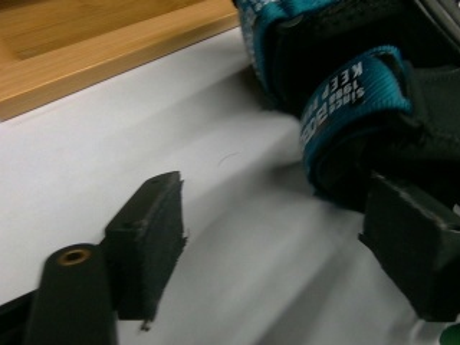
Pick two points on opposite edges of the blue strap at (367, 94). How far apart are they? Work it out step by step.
Physical size ≈ 3.8 cm
Edges: (302, 144), (404, 67)
Apparent size = √((404 − 302)² + (144 − 67)²) = 128 px
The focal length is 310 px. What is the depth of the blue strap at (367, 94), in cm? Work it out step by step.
Depth = focal length × physical size / apparent size = 310 × 3.8 / 128 = 9.2 cm
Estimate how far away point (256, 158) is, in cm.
14.2
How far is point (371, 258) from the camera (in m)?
0.12
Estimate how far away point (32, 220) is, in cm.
11.0
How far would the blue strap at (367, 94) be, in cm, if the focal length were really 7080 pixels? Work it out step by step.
Depth = focal length × physical size / apparent size = 7080 × 3.8 / 128 = 210.2 cm
